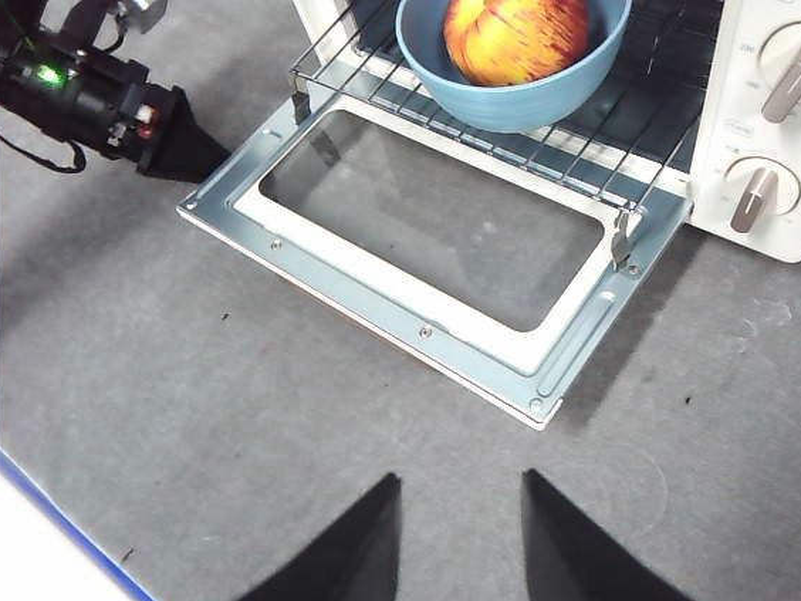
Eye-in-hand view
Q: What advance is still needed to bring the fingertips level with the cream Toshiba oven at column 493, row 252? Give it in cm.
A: 31.5cm
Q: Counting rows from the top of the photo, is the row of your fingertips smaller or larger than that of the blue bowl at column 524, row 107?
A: larger
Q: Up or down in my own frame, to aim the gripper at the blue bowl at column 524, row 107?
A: up
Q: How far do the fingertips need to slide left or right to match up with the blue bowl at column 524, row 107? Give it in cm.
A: right 3.2cm
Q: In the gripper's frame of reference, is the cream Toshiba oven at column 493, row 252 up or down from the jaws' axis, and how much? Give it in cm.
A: down 2.8cm
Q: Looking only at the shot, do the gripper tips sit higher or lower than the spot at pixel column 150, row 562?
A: higher
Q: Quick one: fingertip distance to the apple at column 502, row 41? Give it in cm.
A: 25.4cm
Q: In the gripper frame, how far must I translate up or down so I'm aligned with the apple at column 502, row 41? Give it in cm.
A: up 9.4cm
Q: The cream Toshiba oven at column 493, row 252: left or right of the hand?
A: right
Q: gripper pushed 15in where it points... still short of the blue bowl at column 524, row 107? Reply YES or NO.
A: NO
